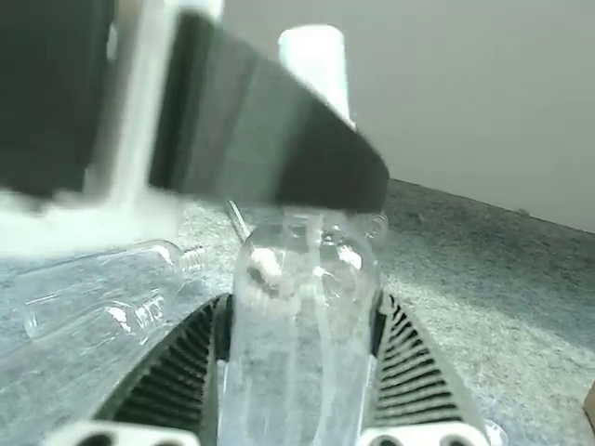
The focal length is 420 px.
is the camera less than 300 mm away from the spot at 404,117 No.
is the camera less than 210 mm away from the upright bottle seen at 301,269 Yes.
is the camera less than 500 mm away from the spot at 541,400 Yes.
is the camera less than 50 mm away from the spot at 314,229 No.
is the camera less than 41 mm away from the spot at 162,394 No.
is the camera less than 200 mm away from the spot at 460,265 No.
